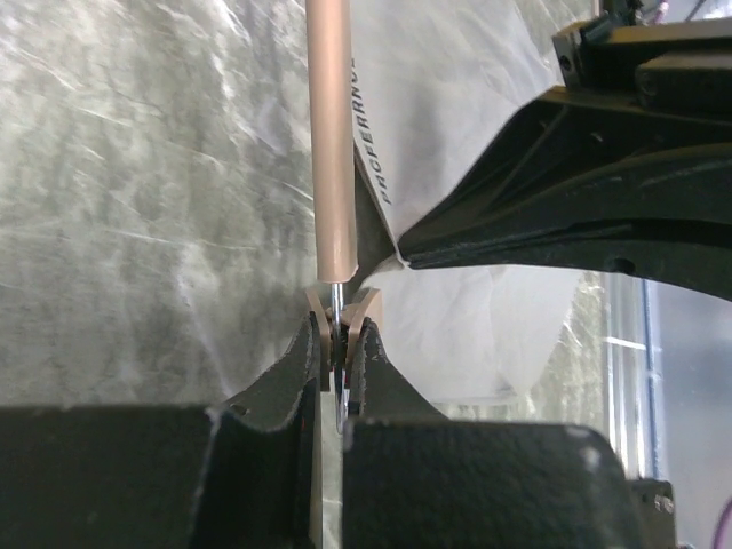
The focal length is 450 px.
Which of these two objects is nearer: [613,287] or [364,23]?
[364,23]

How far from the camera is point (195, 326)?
0.16 metres

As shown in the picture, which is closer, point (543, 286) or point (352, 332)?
point (352, 332)

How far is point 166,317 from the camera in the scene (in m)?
0.15

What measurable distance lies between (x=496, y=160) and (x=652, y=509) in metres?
0.32

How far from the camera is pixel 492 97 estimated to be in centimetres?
28.9

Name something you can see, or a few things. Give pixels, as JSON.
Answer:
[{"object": "hanger", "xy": [333, 137]}]

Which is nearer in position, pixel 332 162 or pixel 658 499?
pixel 332 162

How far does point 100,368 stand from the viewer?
14.1cm

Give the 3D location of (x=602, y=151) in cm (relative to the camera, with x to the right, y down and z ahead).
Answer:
(7.9, -4.2, 14.8)

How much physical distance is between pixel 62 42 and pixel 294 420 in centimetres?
15.4

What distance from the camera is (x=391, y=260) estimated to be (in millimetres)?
215

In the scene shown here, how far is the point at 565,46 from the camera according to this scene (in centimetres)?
15.5

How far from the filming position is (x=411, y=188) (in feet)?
0.77

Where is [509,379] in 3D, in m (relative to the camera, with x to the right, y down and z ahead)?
(0.086, 0.060, 0.265)

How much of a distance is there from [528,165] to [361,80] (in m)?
0.11

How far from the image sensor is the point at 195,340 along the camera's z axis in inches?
6.29

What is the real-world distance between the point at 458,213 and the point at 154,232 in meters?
0.11
